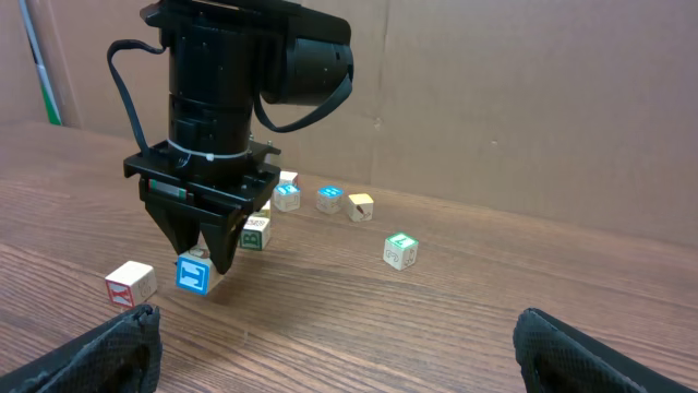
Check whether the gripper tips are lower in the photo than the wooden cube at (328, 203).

yes

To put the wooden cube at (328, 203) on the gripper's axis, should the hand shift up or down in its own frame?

down

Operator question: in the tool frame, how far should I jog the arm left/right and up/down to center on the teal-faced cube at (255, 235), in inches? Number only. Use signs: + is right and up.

[-4, -6]

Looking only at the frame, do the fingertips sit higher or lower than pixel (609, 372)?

higher

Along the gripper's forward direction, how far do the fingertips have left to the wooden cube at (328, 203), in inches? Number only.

16

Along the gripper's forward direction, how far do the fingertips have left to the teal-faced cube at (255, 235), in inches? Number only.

12

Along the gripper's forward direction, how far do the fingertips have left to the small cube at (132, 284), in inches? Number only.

8

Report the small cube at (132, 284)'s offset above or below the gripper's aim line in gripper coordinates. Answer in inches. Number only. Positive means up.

-6

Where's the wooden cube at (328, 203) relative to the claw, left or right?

left

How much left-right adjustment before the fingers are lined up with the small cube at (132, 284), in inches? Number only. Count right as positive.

-8

